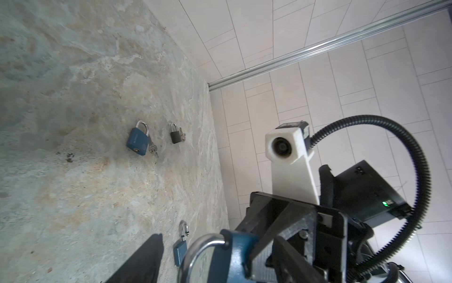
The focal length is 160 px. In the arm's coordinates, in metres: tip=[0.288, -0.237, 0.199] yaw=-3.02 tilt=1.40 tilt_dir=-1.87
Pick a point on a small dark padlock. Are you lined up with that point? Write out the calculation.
Small dark padlock: pixel (178, 136)
Spot straight below the gripper: (207, 243)
Gap right in the image ≈ 0.152 m (measured parallel to the ground, though from here the point appears left of the landing spot)
Gap up in the image ≈ 0.269 m
Image right, in the arm's axes = (cos(yaw), sin(yaw)) = (cos(-3.02), sin(-3.02)) = (-0.993, -0.121)
Image up, in the arm's axes = (-sin(yaw), cos(yaw)) = (0.121, -0.993)
Move = gap right × image right + gap up × image up = 0.152 × (-0.993, -0.121) + 0.269 × (0.121, -0.993) = (-0.118, -0.286) m
Target = tip + move = (0.288, -0.237) + (-0.118, -0.286) = (0.170, -0.523) m
Length of the move = √((-0.118)² + (-0.286)²) = 0.309 m
Lined up (within 0.02 m)? 0.309 ≥ 0.02, so no
